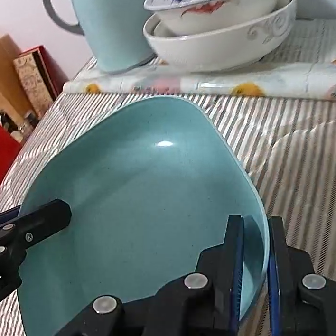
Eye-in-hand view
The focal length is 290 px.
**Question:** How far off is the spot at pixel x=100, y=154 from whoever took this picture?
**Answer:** About 19 cm

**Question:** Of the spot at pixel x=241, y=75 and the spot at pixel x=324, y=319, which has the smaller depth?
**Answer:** The spot at pixel x=324, y=319

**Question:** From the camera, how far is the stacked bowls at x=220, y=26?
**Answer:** About 28 cm

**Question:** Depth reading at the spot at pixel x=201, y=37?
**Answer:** About 27 cm

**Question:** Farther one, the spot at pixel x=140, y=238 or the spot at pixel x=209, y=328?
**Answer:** The spot at pixel x=140, y=238

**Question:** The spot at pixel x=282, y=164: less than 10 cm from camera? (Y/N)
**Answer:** N

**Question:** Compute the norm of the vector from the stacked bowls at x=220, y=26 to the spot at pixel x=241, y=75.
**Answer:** About 6 cm

